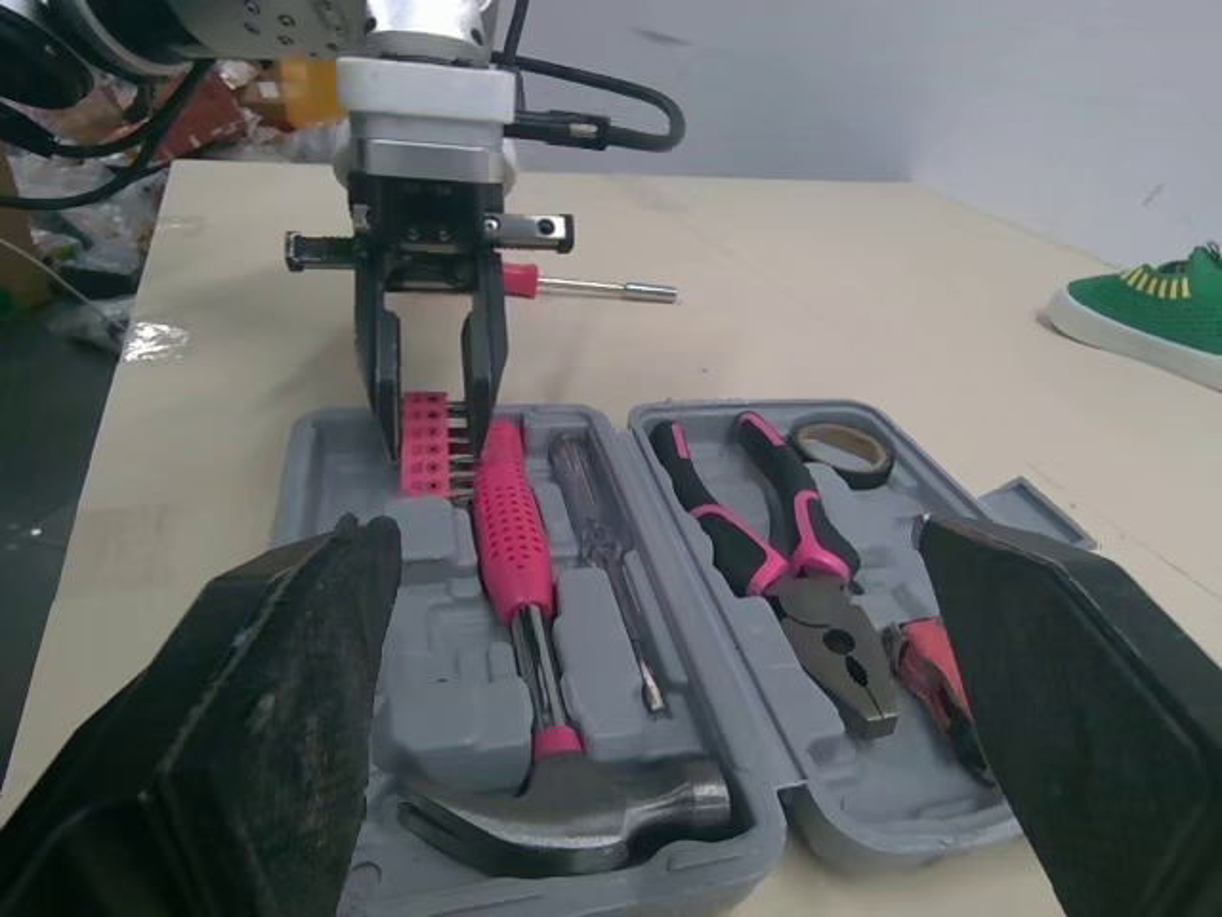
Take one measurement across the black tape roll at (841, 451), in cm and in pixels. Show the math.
Physical size ≈ 4.4 cm
Edge pixels: (795, 428), (889, 475)
Size in the image = sqrt((889 - 795)^2 + (475 - 428)^2) = 105 px
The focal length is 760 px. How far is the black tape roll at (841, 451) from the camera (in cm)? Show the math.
Distance = focal length * physical size / size in the image = 760 * 4.4 / 105 = 31.8 cm
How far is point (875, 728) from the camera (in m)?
0.201
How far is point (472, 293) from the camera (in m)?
0.274
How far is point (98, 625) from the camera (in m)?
0.219
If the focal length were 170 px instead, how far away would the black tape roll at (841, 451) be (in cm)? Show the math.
Distance = focal length * physical size / size in the image = 170 * 4.4 / 105 = 7.1 cm
